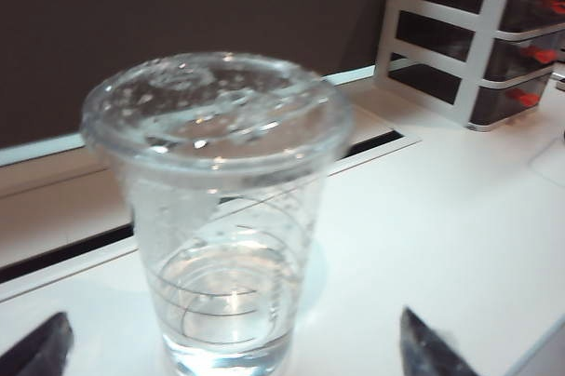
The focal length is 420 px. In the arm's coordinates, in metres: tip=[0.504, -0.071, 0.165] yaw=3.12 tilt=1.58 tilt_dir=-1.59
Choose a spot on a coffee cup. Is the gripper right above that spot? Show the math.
Coffee cup: at (219, 213)
Spot straight below the gripper: below the picture
Offset right in the picture ≈ -0.009 m
Offset up in the picture ≈ 0.044 m
Picture right, in the arm's axes = (cos(yaw), sin(yaw)) = (cos(3.12), sin(3.12)) = (-1.000, 0.022)
Picture up, in the arm's axes = (-sin(yaw), cos(yaw)) = (-0.022, -1.000)
Move = offset right · picture right + offset up · picture up = -0.009 · (-1.000, 0.022) + 0.044 · (-0.022, -1.000) = (0.008, -0.044) m
New position = tip + move = (0.504, -0.071) + (0.008, -0.044) = (0.512, -0.115) m
Distance to move = √(0.008² + (-0.044)²) = 0.045 m
Lined up (within 0.02 m)? 0.045 ≥ 0.02, so no
